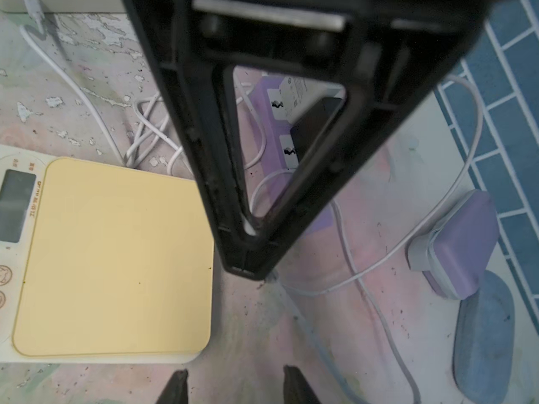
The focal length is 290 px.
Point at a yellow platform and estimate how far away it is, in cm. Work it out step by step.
Pixel: (116, 288)
Edges: (29, 254), (211, 283)
Apparent span = √((211 − 29)² + (283 − 254)²) = 184 px
True span ≈ 12.8 cm
Distance from the camera = focal length × true span / apparent span = 290 × 12.8 / 184 = 20.2 cm
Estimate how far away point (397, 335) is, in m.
0.33
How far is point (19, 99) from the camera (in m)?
0.24
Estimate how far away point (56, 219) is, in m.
0.20
